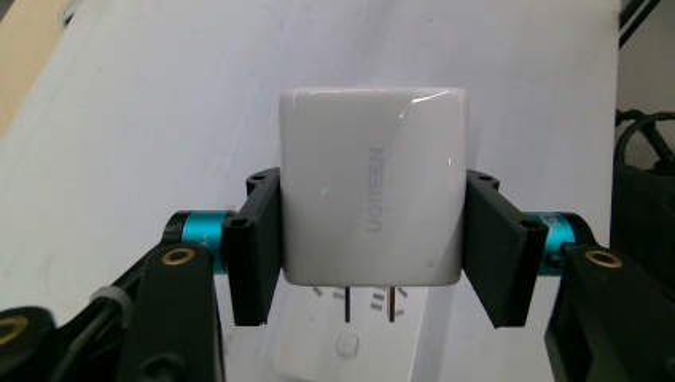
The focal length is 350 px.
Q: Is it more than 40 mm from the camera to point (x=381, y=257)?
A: yes
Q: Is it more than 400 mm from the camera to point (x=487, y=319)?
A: no
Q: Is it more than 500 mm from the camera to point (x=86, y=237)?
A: no
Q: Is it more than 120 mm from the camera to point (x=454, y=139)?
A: no
